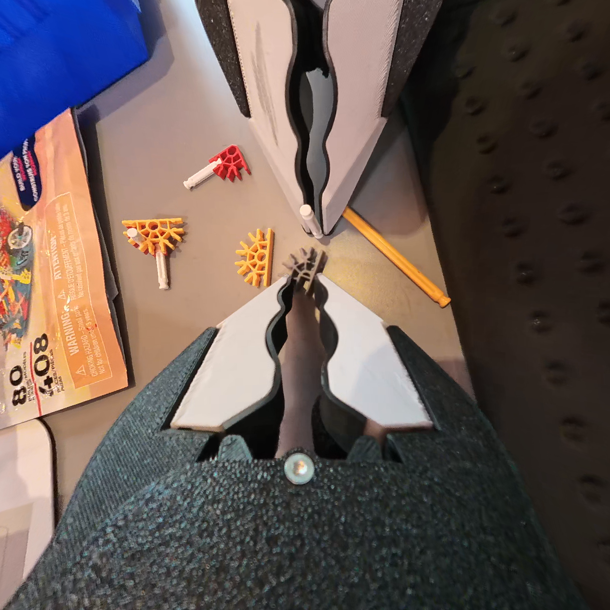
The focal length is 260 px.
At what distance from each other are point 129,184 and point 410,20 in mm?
217

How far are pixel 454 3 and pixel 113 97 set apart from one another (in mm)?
265

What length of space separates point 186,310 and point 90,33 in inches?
8.67

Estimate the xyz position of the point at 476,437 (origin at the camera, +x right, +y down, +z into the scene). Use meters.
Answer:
(0.040, 0.031, 0.060)

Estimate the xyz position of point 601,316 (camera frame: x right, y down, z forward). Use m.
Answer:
(0.121, 0.005, 0.104)

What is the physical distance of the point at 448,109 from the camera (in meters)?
0.13

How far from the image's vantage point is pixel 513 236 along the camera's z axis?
0.383ft

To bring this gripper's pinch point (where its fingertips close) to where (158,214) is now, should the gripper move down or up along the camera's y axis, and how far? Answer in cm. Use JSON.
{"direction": "up", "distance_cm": 5.4}

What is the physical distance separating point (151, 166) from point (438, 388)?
0.25 meters

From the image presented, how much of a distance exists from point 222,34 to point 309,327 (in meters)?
0.14

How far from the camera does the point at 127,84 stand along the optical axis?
0.22m

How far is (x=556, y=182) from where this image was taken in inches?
4.50

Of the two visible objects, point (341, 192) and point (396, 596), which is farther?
point (341, 192)

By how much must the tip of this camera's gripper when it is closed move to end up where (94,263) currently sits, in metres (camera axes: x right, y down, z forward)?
(-0.159, -0.015, 0.041)

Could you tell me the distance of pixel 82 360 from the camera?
7.33 inches

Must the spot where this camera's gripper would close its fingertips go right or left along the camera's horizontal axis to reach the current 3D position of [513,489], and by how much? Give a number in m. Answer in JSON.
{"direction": "right", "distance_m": 0.042}

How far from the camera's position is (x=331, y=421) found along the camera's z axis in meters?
0.07

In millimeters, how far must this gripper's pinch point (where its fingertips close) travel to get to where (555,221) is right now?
119

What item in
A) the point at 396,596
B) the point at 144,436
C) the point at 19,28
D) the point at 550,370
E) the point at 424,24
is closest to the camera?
the point at 396,596

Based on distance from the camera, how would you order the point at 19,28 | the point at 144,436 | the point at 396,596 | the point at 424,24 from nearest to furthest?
1. the point at 396,596
2. the point at 144,436
3. the point at 424,24
4. the point at 19,28

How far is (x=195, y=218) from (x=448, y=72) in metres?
0.17

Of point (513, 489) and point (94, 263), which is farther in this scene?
point (94, 263)

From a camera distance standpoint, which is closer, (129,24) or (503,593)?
(503,593)

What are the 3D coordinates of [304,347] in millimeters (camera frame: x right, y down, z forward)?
(0, 26, 156)

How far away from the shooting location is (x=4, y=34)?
0.18 metres

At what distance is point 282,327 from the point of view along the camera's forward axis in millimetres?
104

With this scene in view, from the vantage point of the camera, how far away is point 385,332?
92 mm
